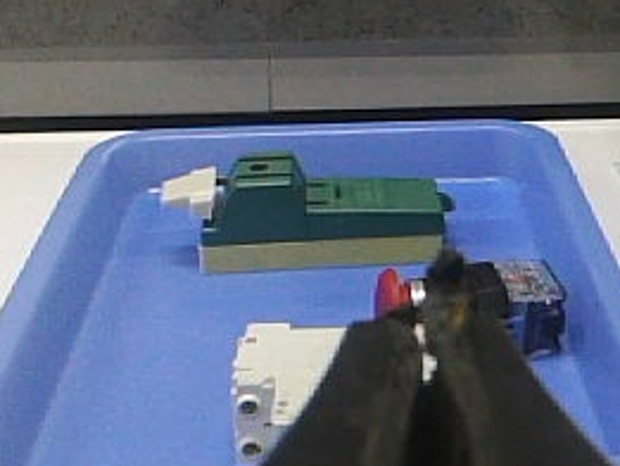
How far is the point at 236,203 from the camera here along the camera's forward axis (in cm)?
56.0

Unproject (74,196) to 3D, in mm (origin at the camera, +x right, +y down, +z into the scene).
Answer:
(-118, -19, 603)

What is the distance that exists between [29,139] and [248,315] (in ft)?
0.915

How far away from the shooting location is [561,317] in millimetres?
490

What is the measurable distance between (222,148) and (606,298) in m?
0.264

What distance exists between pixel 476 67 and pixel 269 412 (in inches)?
14.78

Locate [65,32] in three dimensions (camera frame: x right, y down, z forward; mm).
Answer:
(-152, -125, 735)

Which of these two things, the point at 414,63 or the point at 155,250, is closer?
the point at 155,250

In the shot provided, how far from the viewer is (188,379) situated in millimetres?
497

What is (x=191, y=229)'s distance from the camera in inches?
24.39

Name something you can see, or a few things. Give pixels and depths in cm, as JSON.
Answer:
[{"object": "button", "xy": [519, 305], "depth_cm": 48.4}]

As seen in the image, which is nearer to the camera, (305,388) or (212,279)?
(305,388)

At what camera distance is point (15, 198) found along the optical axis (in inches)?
26.55

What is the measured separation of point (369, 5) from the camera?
718 mm

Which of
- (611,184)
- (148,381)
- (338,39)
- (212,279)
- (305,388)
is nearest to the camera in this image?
(305,388)

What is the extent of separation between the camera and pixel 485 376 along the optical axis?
0.338 feet

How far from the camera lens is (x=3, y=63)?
0.749 meters

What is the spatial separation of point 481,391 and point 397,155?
56.7 cm
